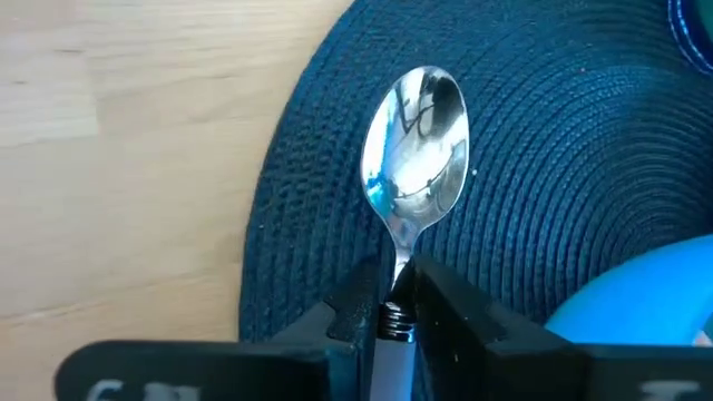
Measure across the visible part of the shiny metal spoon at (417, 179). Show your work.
Real size ~ 3.0 cm
Edges: (362, 179), (464, 179)
Size in the image = 464 - 362 = 102 px
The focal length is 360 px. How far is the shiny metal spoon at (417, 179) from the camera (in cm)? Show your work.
Depth = focal length * real size / size in the image = 360 * 3.0 / 102 = 10.6 cm
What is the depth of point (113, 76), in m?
0.110
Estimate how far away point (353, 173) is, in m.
0.116
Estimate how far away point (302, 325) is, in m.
0.063
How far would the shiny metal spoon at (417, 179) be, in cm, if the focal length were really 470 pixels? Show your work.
Depth = focal length * real size / size in the image = 470 * 3.0 / 102 = 13.8 cm
